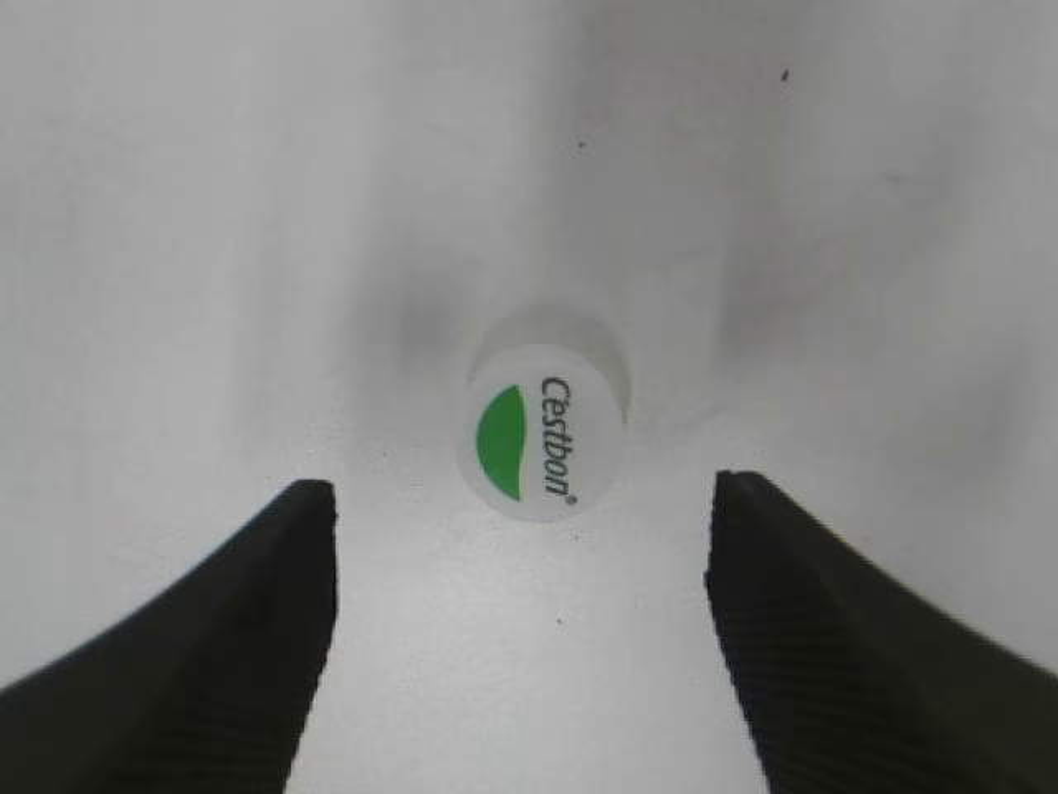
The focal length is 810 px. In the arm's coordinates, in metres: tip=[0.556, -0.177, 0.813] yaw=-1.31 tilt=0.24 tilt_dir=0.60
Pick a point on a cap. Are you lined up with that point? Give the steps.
Cap: pixel (543, 430)
Spot straight below the gripper: (532, 486)
Gap right in the image ≈ 0.001 m
Gap up in the image ≈ 0.009 m
Image right, in the arm's axes = (cos(yaw), sin(yaw)) = (cos(-1.31), sin(-1.31)) = (0.258, -0.966)
Image up, in the arm's axes = (-sin(yaw), cos(yaw)) = (0.966, 0.258)
Move = gap right · image right + gap up · image up = 0.001 · (0.258, -0.966) + 0.009 · (0.966, 0.258) = (0.009, 0.001) m
Target = tip + move = (0.556, -0.177) + (0.009, 0.001) = (0.565, -0.176) m
Distance to move = √(0.009² + 0.001²) = 0.009 m
Lined up (within 0.02 m)? 0.009 < 0.02, so yes
